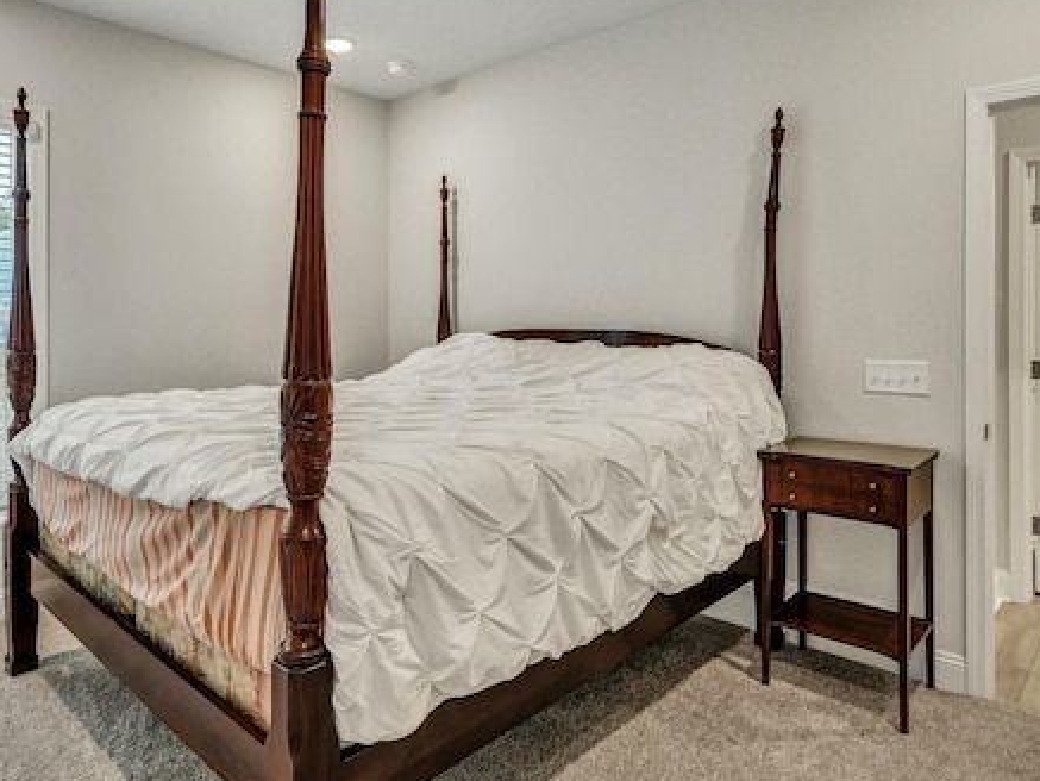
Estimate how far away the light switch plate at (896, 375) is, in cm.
260.4
